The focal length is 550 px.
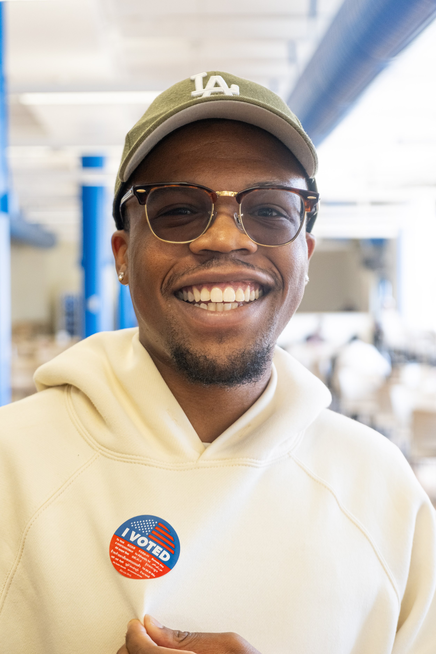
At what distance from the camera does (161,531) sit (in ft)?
3.72

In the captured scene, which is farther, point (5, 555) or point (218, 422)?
point (218, 422)

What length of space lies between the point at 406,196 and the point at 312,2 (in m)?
4.85

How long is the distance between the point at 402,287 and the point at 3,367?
1438 cm

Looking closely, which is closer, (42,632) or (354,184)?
(42,632)

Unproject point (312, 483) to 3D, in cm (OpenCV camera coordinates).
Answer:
(22, 36, 126)

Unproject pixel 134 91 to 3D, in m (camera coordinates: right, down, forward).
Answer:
(-0.77, -2.16, 5.09)

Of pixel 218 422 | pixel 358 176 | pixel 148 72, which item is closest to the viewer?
pixel 218 422

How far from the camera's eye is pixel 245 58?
6.88 meters

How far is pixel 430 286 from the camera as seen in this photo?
1579 cm

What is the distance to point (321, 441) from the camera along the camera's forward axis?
135 centimetres

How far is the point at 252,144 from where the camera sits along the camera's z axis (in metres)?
1.27

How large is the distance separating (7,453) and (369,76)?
3560 millimetres

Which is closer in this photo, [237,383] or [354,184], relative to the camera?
[237,383]

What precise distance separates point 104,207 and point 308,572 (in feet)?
32.8

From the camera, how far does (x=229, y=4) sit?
5609 mm

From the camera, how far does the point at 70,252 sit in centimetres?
2133

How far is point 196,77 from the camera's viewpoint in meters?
1.29

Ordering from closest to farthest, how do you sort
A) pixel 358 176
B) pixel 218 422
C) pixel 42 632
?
1. pixel 42 632
2. pixel 218 422
3. pixel 358 176

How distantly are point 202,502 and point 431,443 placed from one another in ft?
13.5

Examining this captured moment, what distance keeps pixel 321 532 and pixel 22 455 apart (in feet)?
2.16

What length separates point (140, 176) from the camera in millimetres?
1301

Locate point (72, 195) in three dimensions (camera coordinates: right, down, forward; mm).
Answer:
(-3638, -3277, 13820)
